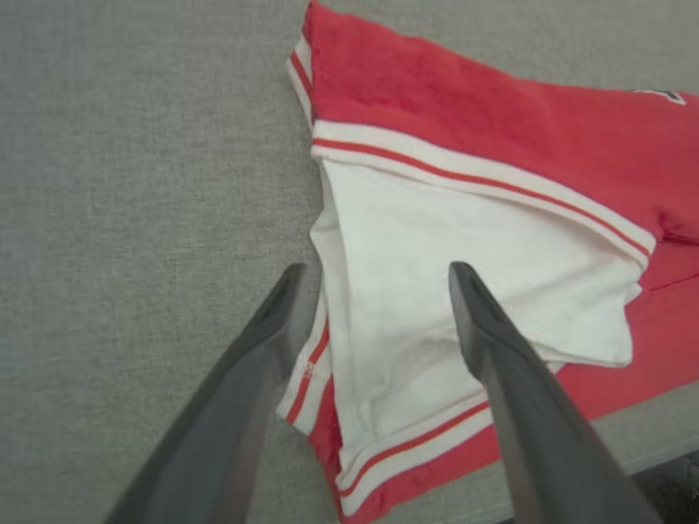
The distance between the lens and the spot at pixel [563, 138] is 17 centimeters.
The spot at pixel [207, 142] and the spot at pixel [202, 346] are 9 centimeters apart.
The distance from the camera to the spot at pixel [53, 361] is 14 centimeters.
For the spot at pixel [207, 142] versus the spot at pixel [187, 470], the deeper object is the spot at pixel [207, 142].
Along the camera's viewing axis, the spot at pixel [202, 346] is 14 centimeters out.
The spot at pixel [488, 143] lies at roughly 16 centimeters from the camera.
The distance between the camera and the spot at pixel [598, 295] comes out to 15 centimeters.
